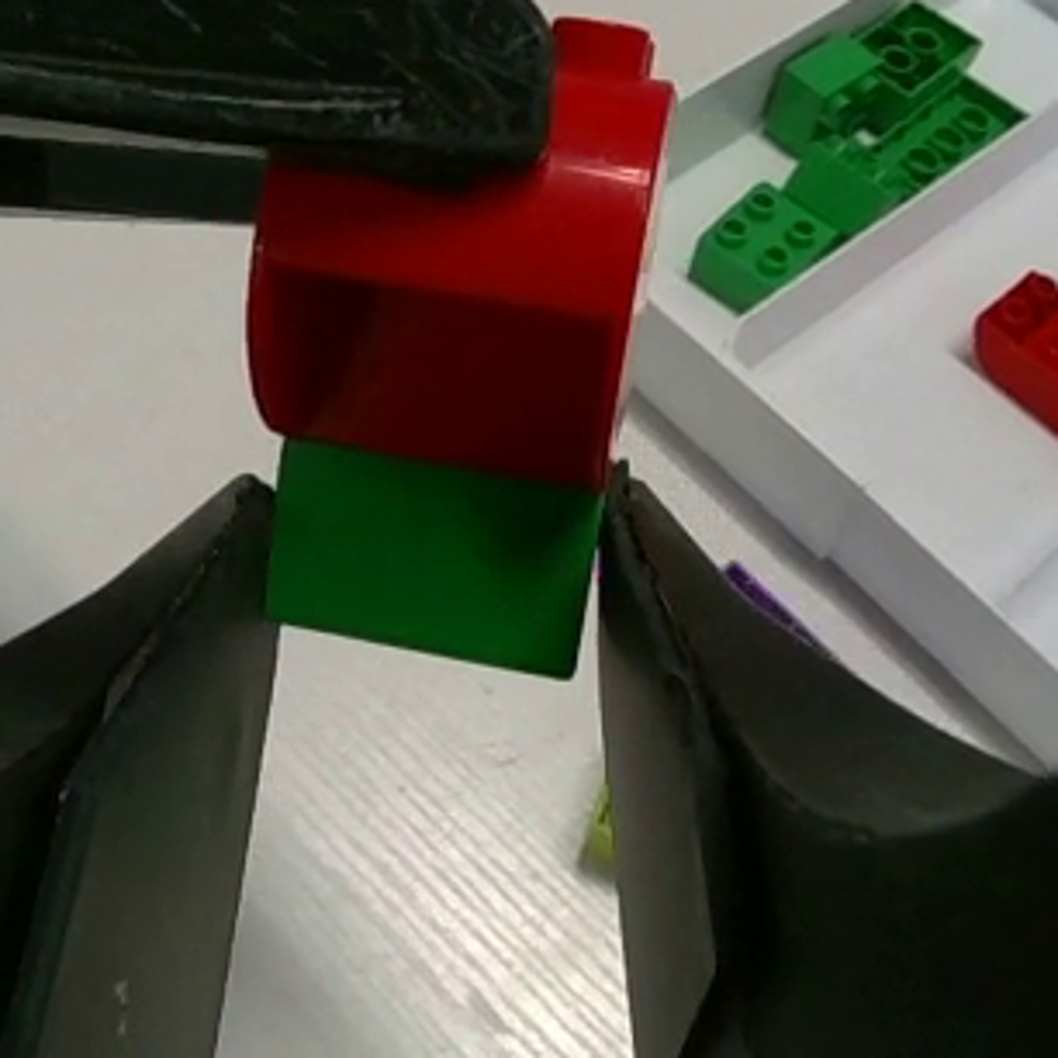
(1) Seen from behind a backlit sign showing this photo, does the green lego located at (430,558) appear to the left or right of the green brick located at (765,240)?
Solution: right
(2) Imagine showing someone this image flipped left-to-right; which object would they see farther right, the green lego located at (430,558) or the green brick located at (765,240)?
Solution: the green lego
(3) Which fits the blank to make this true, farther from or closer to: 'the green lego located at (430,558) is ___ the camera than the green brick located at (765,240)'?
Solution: closer to
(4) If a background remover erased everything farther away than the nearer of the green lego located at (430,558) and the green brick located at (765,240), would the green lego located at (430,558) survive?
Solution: yes
